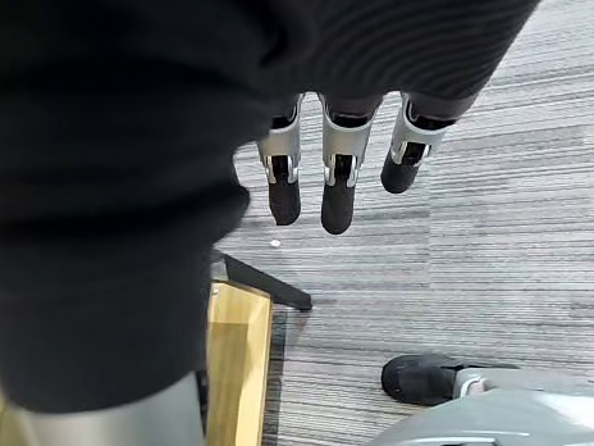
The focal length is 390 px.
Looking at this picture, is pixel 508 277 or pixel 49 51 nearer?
pixel 49 51

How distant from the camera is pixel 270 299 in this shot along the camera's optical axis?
49.6 centimetres

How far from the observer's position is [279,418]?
539 mm

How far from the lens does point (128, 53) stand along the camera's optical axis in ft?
0.13

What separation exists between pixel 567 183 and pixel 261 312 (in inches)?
16.87

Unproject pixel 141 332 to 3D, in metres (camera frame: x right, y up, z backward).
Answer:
(-0.020, -0.014, -0.049)

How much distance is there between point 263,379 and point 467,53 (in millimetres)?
469

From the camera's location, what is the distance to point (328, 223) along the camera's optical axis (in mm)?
187

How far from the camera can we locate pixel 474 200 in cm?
52.3

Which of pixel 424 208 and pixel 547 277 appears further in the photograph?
pixel 424 208

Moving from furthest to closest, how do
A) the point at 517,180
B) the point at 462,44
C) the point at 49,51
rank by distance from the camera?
the point at 517,180 > the point at 462,44 > the point at 49,51

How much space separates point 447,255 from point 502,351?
13.7 centimetres

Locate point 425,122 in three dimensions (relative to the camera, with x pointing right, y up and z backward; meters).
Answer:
(0.043, 0.033, -0.127)

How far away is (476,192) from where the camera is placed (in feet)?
1.72

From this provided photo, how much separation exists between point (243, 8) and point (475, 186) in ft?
1.79

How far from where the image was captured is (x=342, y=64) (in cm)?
6.9

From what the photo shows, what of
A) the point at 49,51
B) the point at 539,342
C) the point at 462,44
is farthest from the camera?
the point at 539,342

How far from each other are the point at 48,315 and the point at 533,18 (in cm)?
71.3

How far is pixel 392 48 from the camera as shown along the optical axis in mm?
66

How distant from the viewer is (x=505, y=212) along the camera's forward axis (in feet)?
1.65

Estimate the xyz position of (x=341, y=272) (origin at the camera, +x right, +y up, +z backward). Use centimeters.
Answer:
(6.5, -7.4, -56.6)

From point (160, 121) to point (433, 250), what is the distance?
524 millimetres

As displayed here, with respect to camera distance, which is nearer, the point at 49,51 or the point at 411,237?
the point at 49,51
